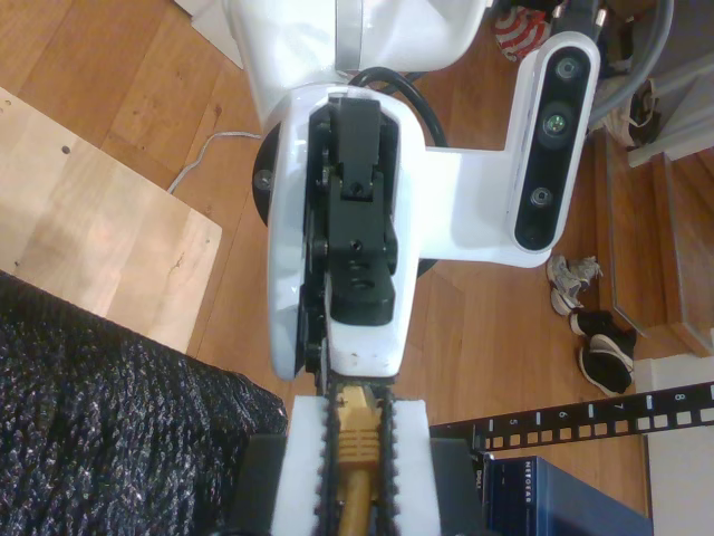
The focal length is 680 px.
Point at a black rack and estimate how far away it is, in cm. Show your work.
Pixel: (580, 414)
Edges: (571, 404), (576, 442)
Size in the image = sqrt((576 - 571)^2 + (442 - 404)^2) = 38 px
Real size ≈ 2.8 cm
Distance = focal length * real size / size in the image = 680 * 2.8 / 38 = 50.1 cm
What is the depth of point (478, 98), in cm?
295.0
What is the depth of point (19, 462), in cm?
45.7
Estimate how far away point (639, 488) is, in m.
2.958
